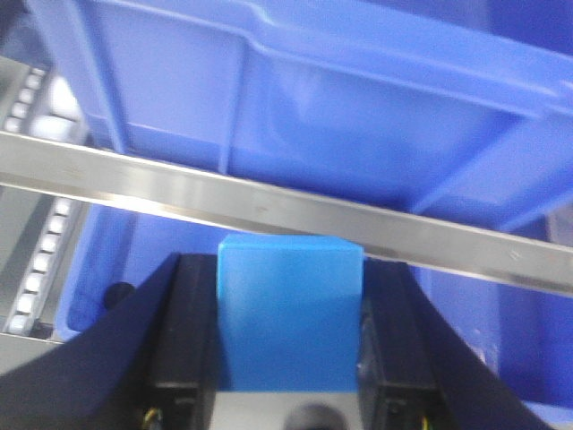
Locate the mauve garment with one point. This image doesn't seem to have a mauve garment in it.
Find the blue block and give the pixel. x=288, y=313
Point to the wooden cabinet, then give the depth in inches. I can't find the wooden cabinet in this picture.
